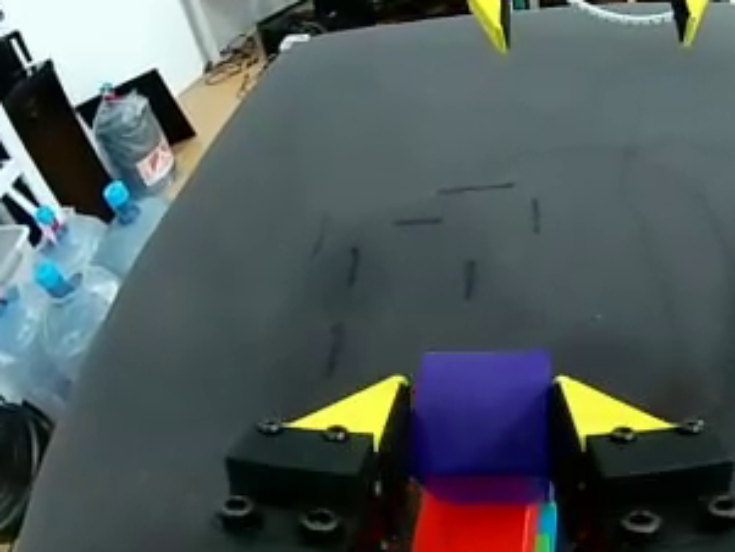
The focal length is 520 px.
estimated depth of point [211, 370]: 34.2 cm
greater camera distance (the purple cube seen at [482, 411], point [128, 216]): point [128, 216]
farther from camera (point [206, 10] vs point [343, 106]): point [206, 10]
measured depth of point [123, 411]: 33.6 cm
